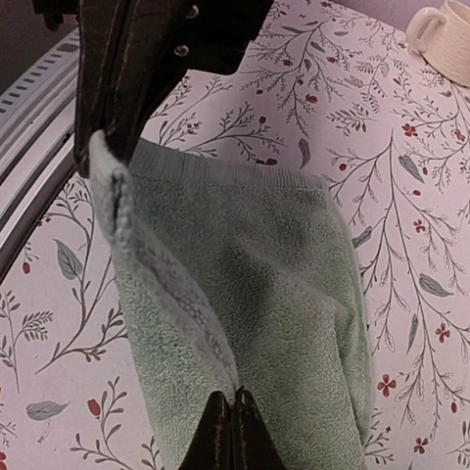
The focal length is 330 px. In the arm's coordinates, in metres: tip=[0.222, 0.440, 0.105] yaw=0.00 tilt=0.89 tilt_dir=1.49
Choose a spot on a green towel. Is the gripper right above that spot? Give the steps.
Green towel: pixel (239, 281)
Spot straight below the gripper: (215, 393)
Offset right in the picture ≈ 0.014 m
Offset up in the picture ≈ 0.064 m
Picture right, in the arm's axes = (cos(yaw), sin(yaw)) = (cos(0.00), sin(0.00)) = (1.000, 0.000)
Picture up, in the arm's axes = (-sin(yaw), cos(yaw)) = (0.000, 1.000)
Move = offset right * picture right + offset up * picture up = 0.014 * (1.000, 0.000) + 0.064 * (0.000, 1.000) = (0.014, 0.064) m
New position = tip + move = (0.222, 0.440) + (0.014, 0.064) = (0.236, 0.504) m
Distance to move = sqrt(0.014^2 + 0.064^2) = 0.066 m
Lined up (within 0.02 m)? 0.066 >= 0.02, so no
